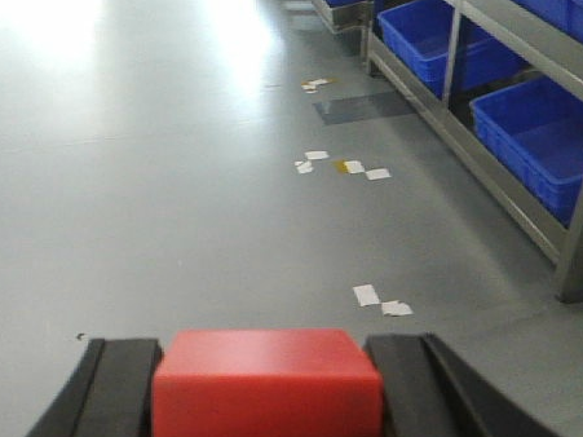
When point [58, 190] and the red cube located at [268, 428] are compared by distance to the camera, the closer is the red cube located at [268, 428].
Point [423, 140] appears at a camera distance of 83.2 inches.
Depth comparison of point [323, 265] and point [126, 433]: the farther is point [323, 265].
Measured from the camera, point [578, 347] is 56.3 inches away.
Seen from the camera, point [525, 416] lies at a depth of 3.6 inches.
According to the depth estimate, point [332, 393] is 3.7 inches from the camera.
